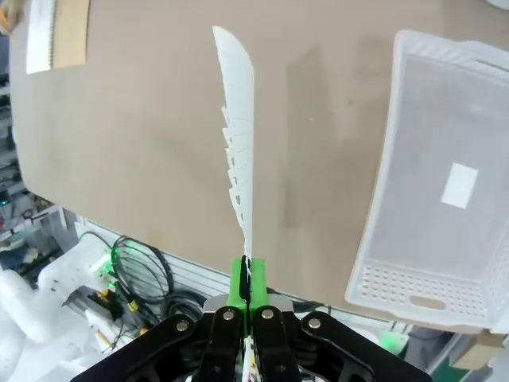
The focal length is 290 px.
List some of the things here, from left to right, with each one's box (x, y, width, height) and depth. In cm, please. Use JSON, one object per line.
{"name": "spiral notebook", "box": [26, 0, 64, 74], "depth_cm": 42.2}
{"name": "white plastic basket", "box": [345, 31, 164, 302], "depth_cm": 31.5}

